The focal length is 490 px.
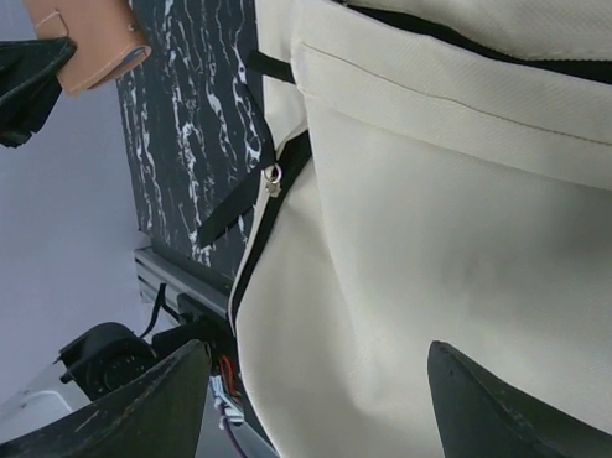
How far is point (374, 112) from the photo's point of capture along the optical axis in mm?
171

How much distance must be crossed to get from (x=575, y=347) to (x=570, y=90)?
8.7 centimetres

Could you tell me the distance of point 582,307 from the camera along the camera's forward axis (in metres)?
0.151

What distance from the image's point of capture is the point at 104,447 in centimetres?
7.8

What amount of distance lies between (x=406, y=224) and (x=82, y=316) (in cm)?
73.5

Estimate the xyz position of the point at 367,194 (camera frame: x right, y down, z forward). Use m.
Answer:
(0.024, -0.013, 0.187)

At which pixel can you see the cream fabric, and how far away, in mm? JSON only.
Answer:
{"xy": [518, 196], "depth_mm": 147}

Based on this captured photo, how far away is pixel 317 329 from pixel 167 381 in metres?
0.128

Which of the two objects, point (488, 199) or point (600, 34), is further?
point (488, 199)

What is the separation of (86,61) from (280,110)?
18.9 cm

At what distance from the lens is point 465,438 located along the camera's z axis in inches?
4.05

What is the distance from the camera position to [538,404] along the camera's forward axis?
0.282 feet

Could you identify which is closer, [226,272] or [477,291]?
[477,291]

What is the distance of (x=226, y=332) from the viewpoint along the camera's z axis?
0.498 metres

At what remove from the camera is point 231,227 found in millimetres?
475

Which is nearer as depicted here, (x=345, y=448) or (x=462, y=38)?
(x=462, y=38)

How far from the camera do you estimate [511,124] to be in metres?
0.136

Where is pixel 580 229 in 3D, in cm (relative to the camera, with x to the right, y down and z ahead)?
(8.1, 0.0, 14.0)
